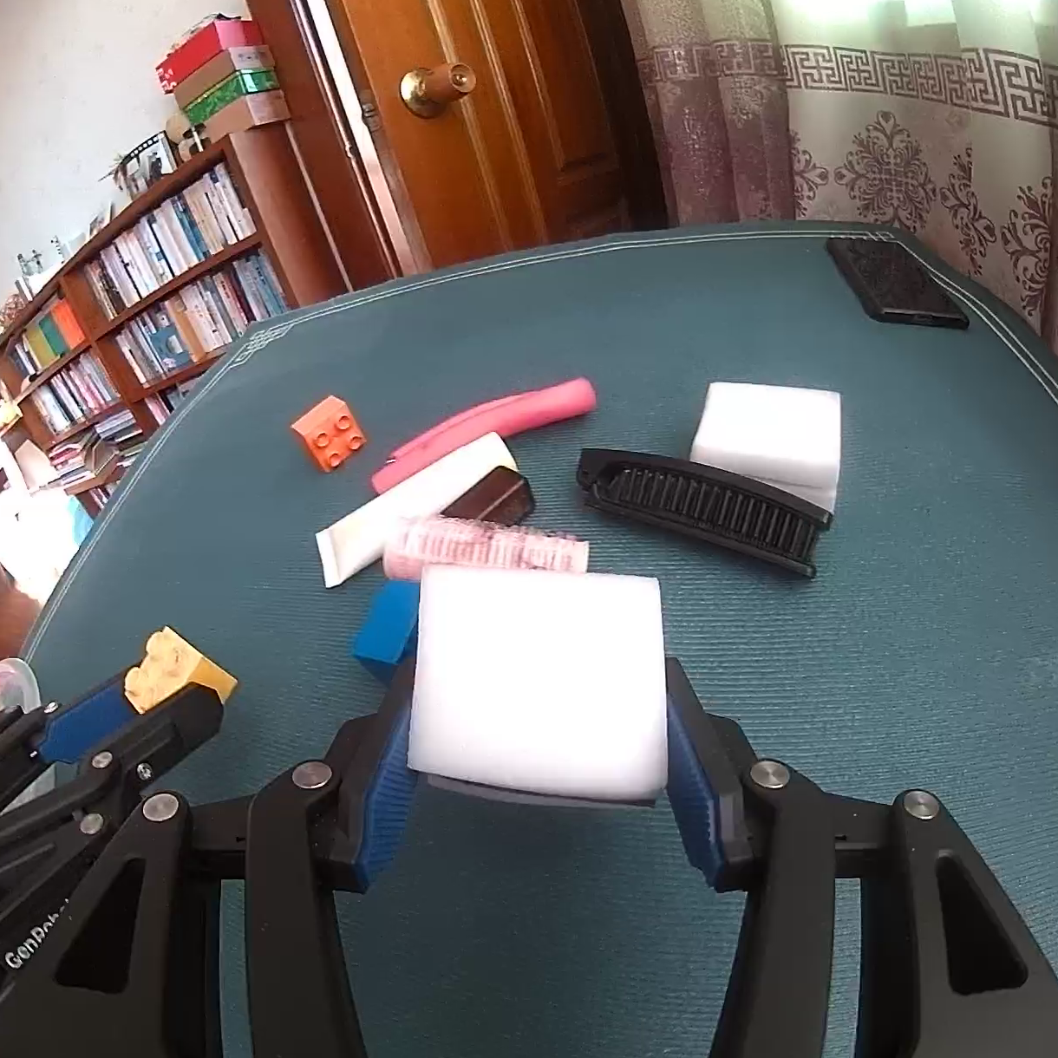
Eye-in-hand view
Query: If an ultrasonic sensor beside the lens pinged both, which echo would return first: the white sponge block at (540, 686) or the black comb?
Result: The white sponge block
Query: Using the usual image convention with the origin at the top-left corner, which has a smaller row index: the white sponge block at (540, 686) or the black comb?
Result: The black comb
Query: Suppose the black comb leans over sideways onto the white sponge block at (540, 686). Which side of the black comb should be propped, right or left, camera's view?
Result: Left
Query: To slide the black comb until it touches the white sponge block at (540, 686), which way, right or left, must the black comb be pushed as seen in the image?
Result: Left
Query: With y measured upward from the image's bottom edge, is the y of the white sponge block at (540, 686) less than the y of the black comb?
Result: Yes
